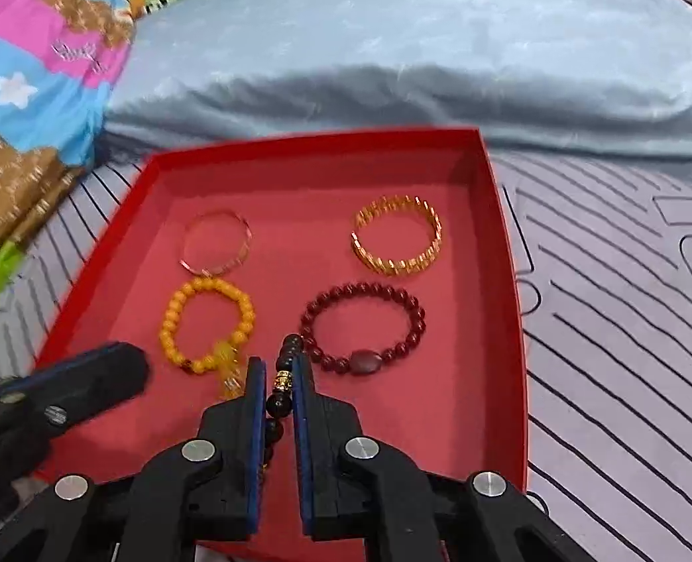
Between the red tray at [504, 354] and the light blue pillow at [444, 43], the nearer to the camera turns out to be the red tray.
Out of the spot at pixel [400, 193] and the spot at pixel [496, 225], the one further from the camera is the spot at pixel [400, 193].
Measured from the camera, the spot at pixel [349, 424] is 92 millimetres away.
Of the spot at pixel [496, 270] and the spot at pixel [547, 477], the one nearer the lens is the spot at pixel [547, 477].
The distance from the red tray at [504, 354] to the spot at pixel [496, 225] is 66 millimetres.
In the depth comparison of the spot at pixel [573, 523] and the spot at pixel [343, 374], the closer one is the spot at pixel [573, 523].
